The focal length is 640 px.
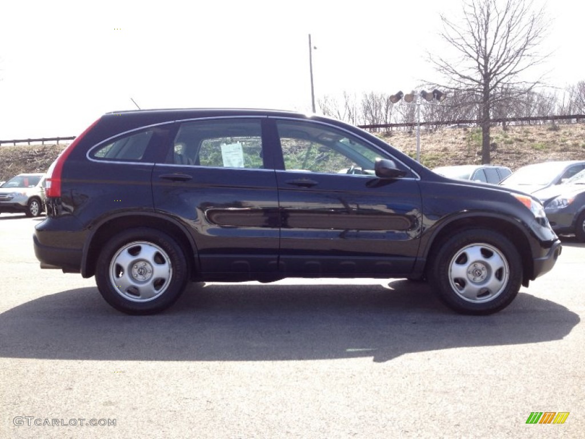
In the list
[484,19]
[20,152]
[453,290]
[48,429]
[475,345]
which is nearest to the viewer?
[48,429]

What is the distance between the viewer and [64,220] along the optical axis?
5590 mm

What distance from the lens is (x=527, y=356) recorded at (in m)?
4.46

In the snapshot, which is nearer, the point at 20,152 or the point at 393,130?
the point at 393,130

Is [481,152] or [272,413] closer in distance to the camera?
[272,413]

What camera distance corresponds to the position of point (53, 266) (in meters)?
5.71

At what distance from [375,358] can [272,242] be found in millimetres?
1564

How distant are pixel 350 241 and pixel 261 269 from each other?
82 centimetres

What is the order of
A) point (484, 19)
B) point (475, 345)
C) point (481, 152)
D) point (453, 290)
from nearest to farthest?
point (475, 345)
point (453, 290)
point (484, 19)
point (481, 152)

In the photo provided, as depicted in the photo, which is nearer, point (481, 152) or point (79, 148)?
point (79, 148)

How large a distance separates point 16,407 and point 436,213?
12.1ft

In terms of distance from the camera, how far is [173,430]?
3.25 m

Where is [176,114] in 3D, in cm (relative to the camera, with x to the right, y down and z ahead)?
(-106, -96, 582)

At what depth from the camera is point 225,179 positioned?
220 inches

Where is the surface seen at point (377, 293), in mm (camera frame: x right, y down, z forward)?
(907, 786, 6773)

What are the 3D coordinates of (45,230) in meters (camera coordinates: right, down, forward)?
(-2.18, 0.09, 5.64)

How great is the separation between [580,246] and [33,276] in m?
9.00

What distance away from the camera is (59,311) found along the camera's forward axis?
592cm

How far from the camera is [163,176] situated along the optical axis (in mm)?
5590

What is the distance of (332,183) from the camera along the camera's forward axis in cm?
560

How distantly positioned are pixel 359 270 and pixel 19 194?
1996cm

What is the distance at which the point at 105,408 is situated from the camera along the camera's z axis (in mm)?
3527

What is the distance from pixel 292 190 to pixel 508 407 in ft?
8.89
